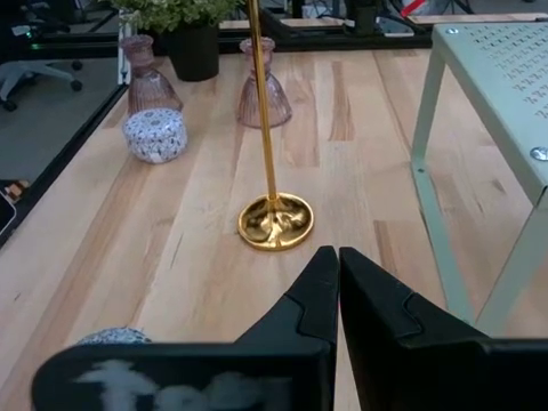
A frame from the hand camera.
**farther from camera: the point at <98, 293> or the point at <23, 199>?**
point at <23, 199>

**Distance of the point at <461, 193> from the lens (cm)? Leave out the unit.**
33.7

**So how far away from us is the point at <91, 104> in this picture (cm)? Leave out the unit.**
246.9

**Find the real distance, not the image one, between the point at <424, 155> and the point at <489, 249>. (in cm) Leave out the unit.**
12.5

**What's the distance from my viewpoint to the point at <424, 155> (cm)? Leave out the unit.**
37.3

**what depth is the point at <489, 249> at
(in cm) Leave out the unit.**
28.5

